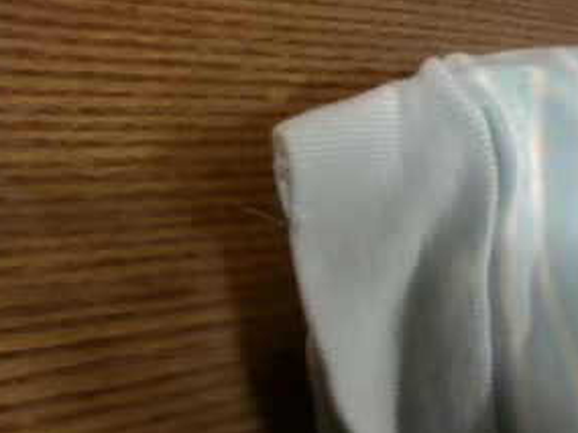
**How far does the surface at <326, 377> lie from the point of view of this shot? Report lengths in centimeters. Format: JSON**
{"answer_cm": 9.0}

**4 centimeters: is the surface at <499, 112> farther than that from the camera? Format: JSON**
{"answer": true}

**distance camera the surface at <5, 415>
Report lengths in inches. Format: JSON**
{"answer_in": 3.3}

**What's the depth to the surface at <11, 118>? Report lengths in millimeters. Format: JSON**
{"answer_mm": 89}

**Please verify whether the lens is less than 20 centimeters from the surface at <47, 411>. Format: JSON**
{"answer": true}

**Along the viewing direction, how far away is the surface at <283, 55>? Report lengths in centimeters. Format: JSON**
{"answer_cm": 10.6}

